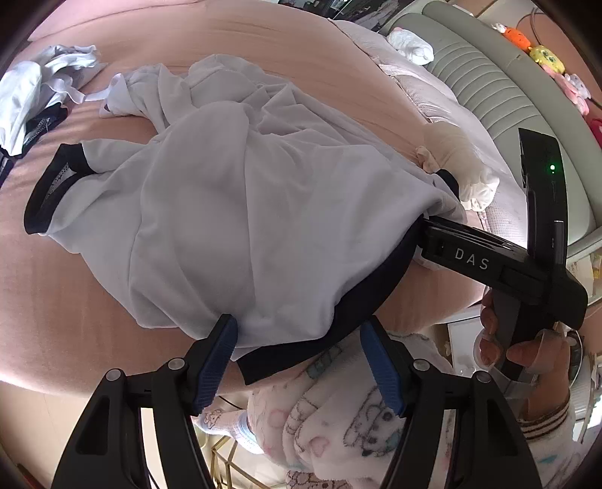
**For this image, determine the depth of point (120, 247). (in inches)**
3.9 inches

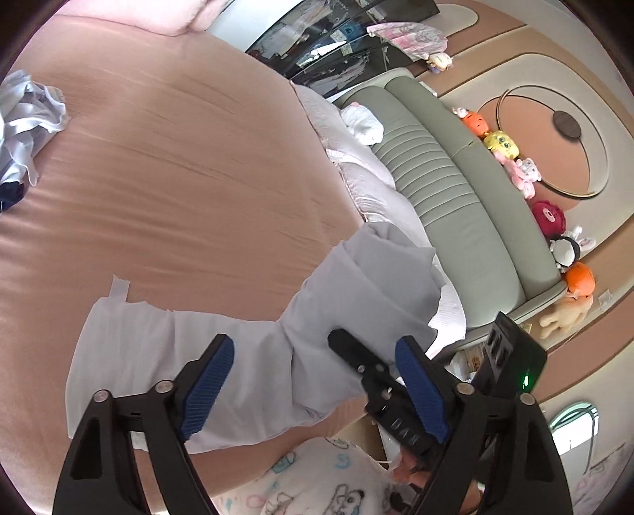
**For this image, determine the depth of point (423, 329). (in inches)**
6.1 inches

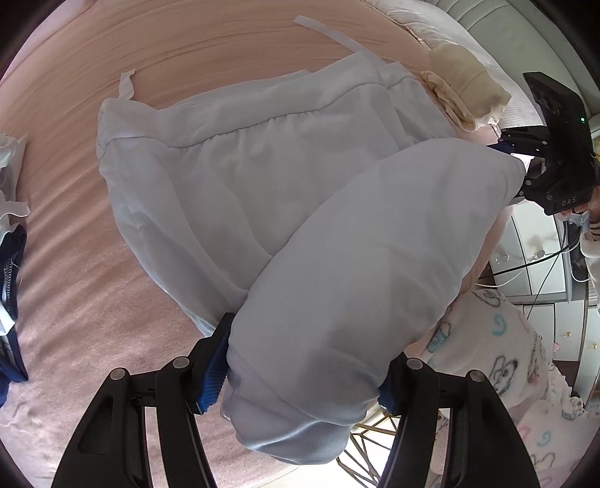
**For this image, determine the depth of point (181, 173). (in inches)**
5.2 inches

